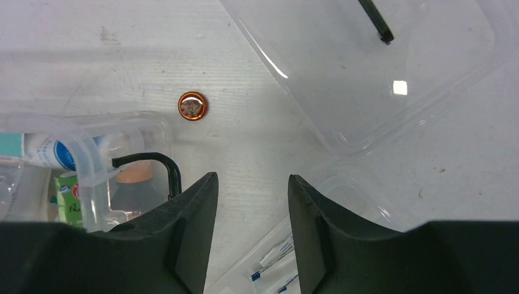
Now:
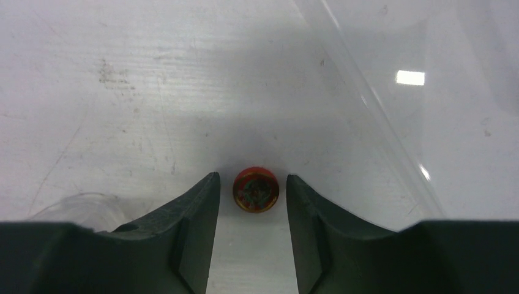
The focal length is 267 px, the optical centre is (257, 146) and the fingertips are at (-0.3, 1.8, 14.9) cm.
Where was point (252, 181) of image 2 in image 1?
[189, 98]
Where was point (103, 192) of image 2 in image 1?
[102, 110]
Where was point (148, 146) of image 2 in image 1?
[128, 80]
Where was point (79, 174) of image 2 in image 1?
[88, 99]
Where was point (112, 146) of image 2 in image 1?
[107, 80]
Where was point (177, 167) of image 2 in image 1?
[145, 93]
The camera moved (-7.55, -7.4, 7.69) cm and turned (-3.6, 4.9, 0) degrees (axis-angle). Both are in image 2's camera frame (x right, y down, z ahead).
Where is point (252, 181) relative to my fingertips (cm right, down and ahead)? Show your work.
Same point in image 1: (189, 98)
Lens distortion: small
With the camera's turn undone = (189, 98) rotated by (3.6, -4.9, 0) degrees = (163, 79)
Disparity in y = 79 - 181 = -102 px
Pixels from centre = 79 - 146 = -67 px
Depth = (focal length * move down - pixels from centre * move ahead) / disparity = (267 * (-7.4) - (-67) * 7.69) / (-102) = (-1975.8 - (-515.23)) / (-102) = -1460.57 / (-102) = 14.3 cm
Right of the camera = (x - centre x) * depth / focal length = (252 - 257) * 14.3 / 267 = -0.3 cm
Down from the camera = (y - centre y) * depth / focal length = (181 - 146) * 14.3 / 267 = 1.9 cm
Offset = (right, down, depth) - fingertips = (-0.3, 1.9, 14.3) - (-0.3, 1.8, 14.9) = (0.0, 0.1, -0.6) cm
If I closed now, would that point be between the fingertips? yes
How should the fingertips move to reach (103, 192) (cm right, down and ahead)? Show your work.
Same point in image 1: (102, 110)
Lens distortion: small
With the camera's turn undone = (102, 110) rotated by (3.6, -4.9, 0) degrees = (68, 90)
Disparity in y = 90 - 192 = -102 px
Pixels from centre = 90 - 146 = -56 px
Depth = (focal length * move down - pixels from centre * move ahead) / disparity = (267 * (-7.4) - (-56) * 7.69) / (-102) = (-1975.8 - (-430.64)) / (-102) = -1545.16 / (-102) = 15.1 cm
Right of the camera = (x - centre x) * depth / focal length = (103 - 257) * 15.1 / 267 = -8.7 cm
Down from the camera = (y - centre y) * depth / focal length = (192 - 146) * 15.1 / 267 = 2.6 cm
Offset = (right, down, depth) - fingertips = (-8.7, 2.6, 15.1) - (-0.3, 1.8, 14.9) = (-8.4, 0.8, 0.2) cm
If I closed now, would that point be between the fingertips? no
